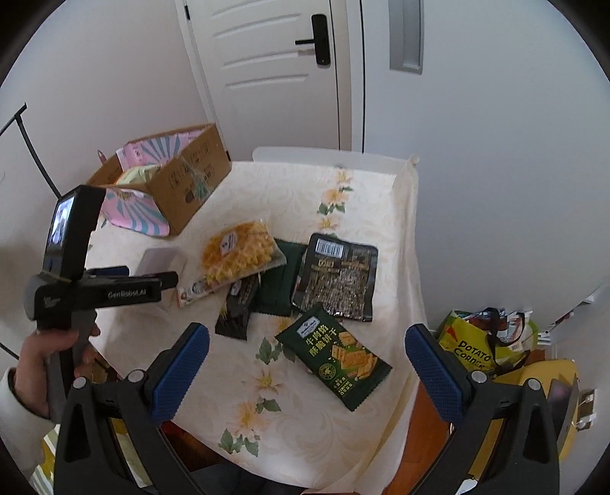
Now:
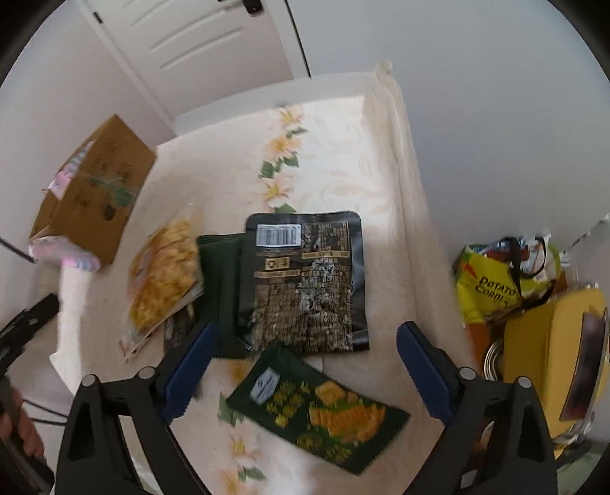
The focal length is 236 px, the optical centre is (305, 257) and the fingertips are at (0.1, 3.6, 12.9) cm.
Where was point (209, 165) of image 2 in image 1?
[280, 192]
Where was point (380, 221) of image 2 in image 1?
[389, 255]
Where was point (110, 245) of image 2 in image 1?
[181, 222]
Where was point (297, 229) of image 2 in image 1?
[341, 247]
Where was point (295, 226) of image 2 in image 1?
[340, 246]
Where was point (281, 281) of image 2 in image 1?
[326, 273]
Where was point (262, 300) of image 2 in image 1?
[313, 281]
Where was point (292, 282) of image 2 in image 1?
[334, 275]
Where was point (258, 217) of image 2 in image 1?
[318, 235]
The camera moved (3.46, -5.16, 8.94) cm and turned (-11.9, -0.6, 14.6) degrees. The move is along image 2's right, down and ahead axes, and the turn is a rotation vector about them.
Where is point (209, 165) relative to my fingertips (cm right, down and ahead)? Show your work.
Match in image 1: (280, 192)
Lens distortion: too large to triangulate
Estimated depth ≈ 20.9 cm
Right of the camera ≈ -9.7 cm
Down from the camera ≈ -9.3 cm
From the fingertips = (right, down, depth) − fingertips = (-9.7, -9.3, 20.9) − (0.1, 3.6, 12.9) = (-9.8, -12.9, 8.0) cm
Between the fingers? no
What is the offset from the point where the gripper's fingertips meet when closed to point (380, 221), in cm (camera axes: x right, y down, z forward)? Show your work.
Match in image 1: (389, 255)
Lens distortion: small
Corrected for the turn = (389, 255) rotated by (11.9, 0.6, -14.6) degrees = (385, 183)
Parallax in y = 183 − 221 = -38 px
Pixels from centre = 183 − 257 = -74 px
Depth = (focal length × move down − pixels from centre × move ahead) / parallax = (236 × (-5.16) − (-74) × 8.94) / (-38) = (-1217.76 − (-661.56)) / (-38) = -556.2 / (-38) = 14.6 cm
Right of the camera ≈ 4.9 cm
Down from the camera ≈ -2.4 cm
From the fingertips = (right, down, depth) − fingertips = (4.9, -2.4, 14.6) − (0.1, 3.6, 12.9) = (4.8, -6.0, 1.7) cm
Between the fingers? no
